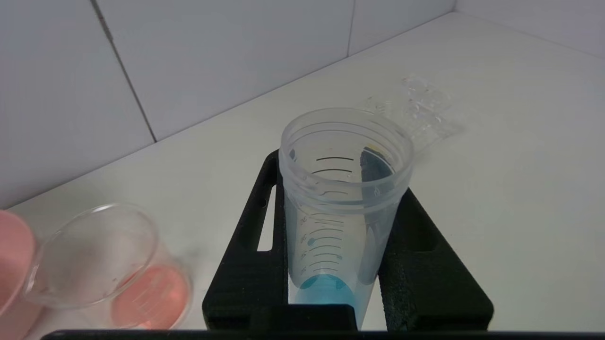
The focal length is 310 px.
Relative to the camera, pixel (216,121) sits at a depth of 47.4 cm.
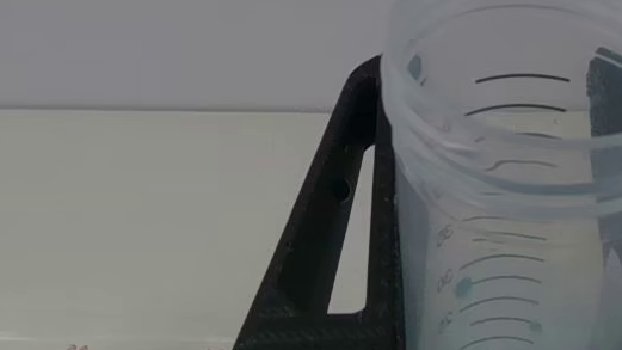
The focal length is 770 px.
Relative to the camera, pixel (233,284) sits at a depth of 32.6 cm.
